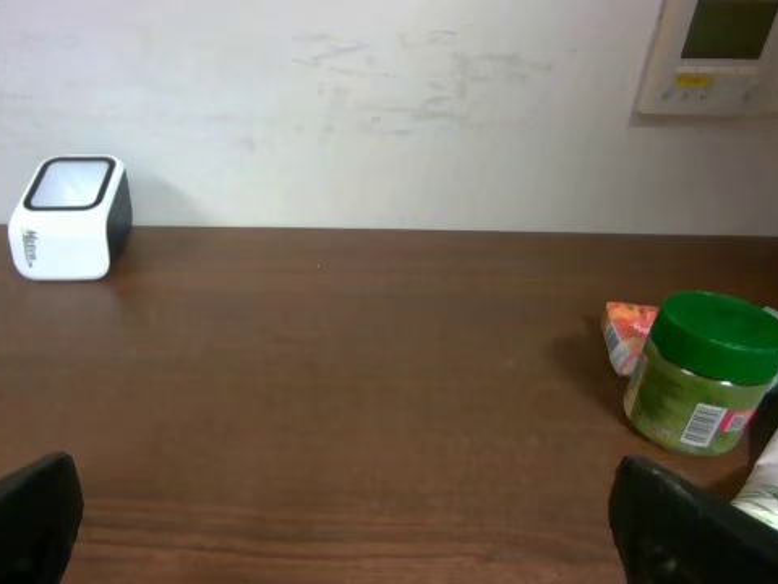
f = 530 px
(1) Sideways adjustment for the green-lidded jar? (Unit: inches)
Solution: I'd say 8.1 inches right.
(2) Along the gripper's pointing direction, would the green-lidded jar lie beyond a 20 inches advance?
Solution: Nope
